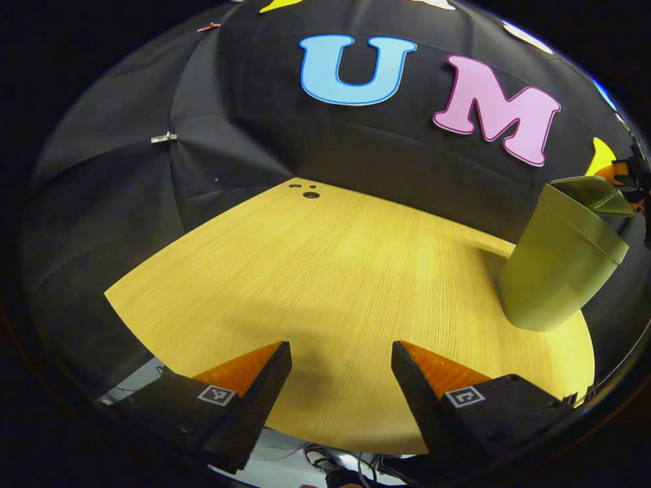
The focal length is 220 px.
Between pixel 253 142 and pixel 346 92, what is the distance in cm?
38.0

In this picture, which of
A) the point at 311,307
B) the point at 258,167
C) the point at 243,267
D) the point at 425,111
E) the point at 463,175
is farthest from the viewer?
the point at 258,167

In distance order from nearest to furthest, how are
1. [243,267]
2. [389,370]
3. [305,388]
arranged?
[305,388] < [389,370] < [243,267]

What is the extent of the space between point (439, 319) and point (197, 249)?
1.633 feet

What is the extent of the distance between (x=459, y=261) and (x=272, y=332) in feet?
1.512

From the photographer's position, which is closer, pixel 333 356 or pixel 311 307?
pixel 333 356

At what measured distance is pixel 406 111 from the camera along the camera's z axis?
17.77 inches

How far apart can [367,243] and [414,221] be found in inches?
8.89

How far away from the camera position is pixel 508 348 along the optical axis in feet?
0.815

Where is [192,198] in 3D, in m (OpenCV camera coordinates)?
(-0.507, -0.196, 0.697)

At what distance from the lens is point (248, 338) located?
259mm

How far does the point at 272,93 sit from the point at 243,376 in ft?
2.536

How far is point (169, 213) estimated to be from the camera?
646mm

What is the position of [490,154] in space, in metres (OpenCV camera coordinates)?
(0.449, -0.290, 0.422)

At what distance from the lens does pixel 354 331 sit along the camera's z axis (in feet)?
0.951

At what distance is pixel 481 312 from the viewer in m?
0.325

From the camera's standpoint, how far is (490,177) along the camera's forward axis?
466 millimetres

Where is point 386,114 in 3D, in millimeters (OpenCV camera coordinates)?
(159, -404, 479)

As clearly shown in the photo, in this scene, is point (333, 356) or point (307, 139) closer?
point (333, 356)

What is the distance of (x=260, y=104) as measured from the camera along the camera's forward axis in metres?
0.559

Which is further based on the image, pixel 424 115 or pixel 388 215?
pixel 388 215

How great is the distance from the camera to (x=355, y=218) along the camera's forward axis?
0.589 meters

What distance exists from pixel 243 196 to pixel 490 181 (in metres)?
0.852
